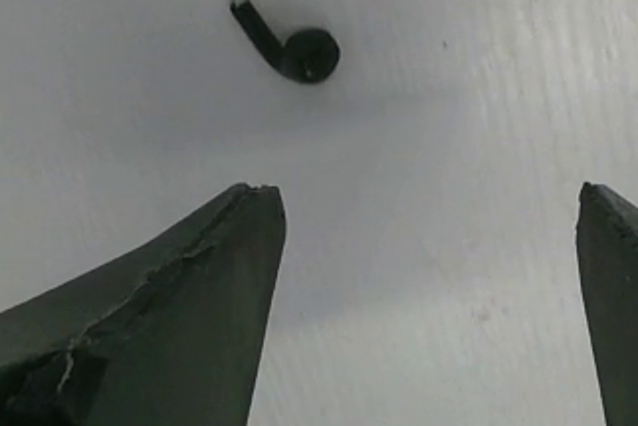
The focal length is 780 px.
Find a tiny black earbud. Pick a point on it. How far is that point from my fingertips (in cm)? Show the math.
Where the fingertips would meet: pixel (423, 201), depth: about 14.9 cm
Tiny black earbud: pixel (298, 48), depth: about 21.0 cm
Forward = object depth - fingertip depth = 21.0 - 14.9 = 6.1 cm
Right of the fingertips: about -3.4 cm
Down from the fingertips: about -3.4 cm
Distance = sqrt(forward^2 + right^2 + down^2) = sqrt(6.1^2 + (-3.4)^2 + (-3.4)^2) = 7.8 cm
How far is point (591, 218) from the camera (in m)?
0.13
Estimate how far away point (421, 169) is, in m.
0.23
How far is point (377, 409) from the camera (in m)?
0.24
